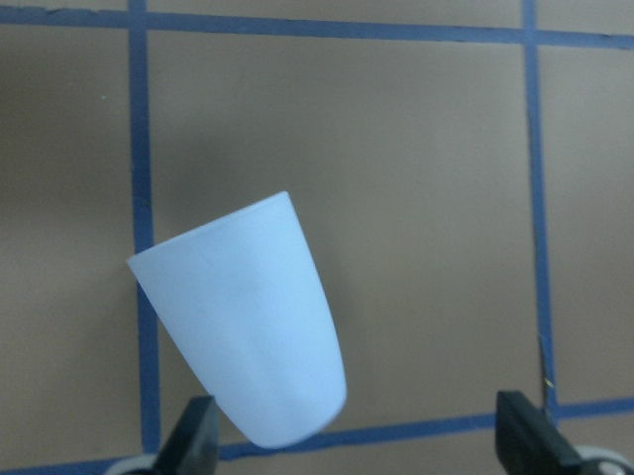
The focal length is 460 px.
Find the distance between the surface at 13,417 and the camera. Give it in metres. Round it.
Along the camera's viewing axis, the surface at 13,417 is 0.23 m out.
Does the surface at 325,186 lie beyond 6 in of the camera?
yep
